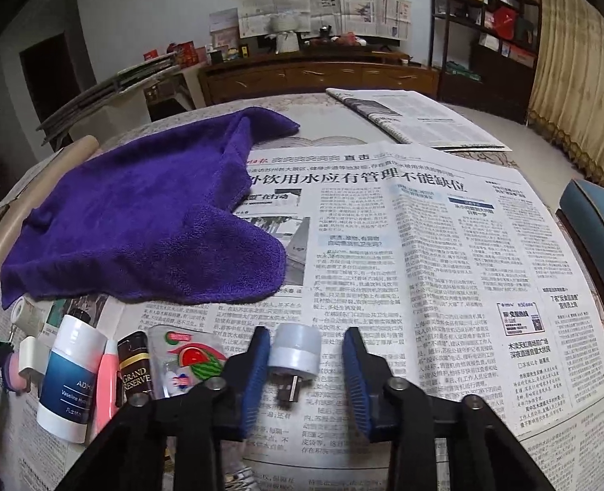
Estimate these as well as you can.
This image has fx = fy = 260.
Less than 0.4 metres between the lens and pixel 268,114? (Y/N) Answer: Y
does the camera sit more than 0.24 metres from pixel 267,316
(Y/N) Answer: N
How far does the camera sit from pixel 326,179? Answer: 0.219 metres
Identify the one closer to the camera: pixel 485,173 or pixel 399,229. Answer: Pixel 399,229
At what distance from the camera does pixel 126,204 appear? Answer: 0.226 metres
